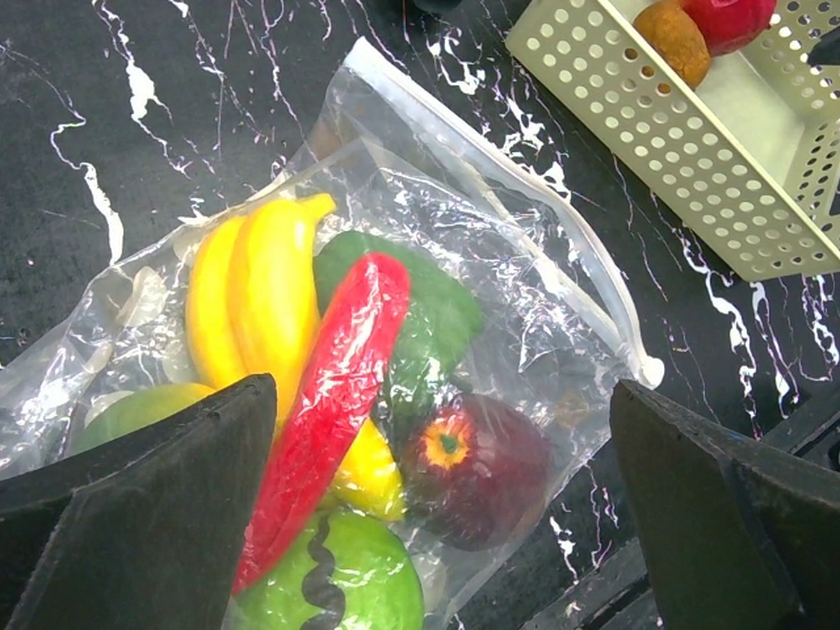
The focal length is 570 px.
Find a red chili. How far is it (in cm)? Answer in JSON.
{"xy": [360, 324], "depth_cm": 22.2}
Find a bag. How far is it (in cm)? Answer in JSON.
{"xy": [461, 261], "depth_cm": 25.8}
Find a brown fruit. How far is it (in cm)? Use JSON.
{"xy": [666, 26], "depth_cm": 39.4}
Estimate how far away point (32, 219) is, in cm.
25.0
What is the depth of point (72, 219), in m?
0.26
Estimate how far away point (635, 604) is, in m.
0.37
